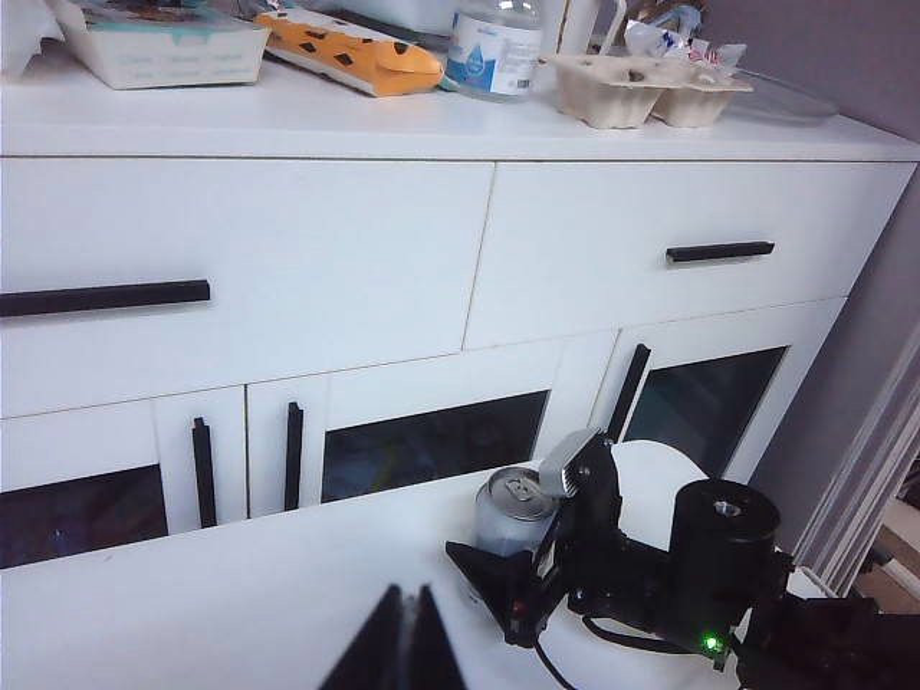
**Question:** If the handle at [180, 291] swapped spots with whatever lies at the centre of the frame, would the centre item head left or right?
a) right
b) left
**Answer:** b)

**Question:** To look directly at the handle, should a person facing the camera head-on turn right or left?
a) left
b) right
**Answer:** b)

